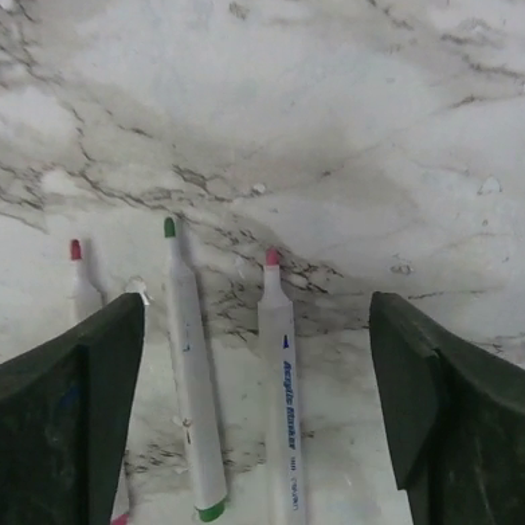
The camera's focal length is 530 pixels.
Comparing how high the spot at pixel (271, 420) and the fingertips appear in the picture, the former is lower.
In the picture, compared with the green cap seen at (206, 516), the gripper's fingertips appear higher.
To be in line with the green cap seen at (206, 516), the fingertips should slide 0.9 inches left.
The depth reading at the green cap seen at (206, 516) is 7.6 inches.
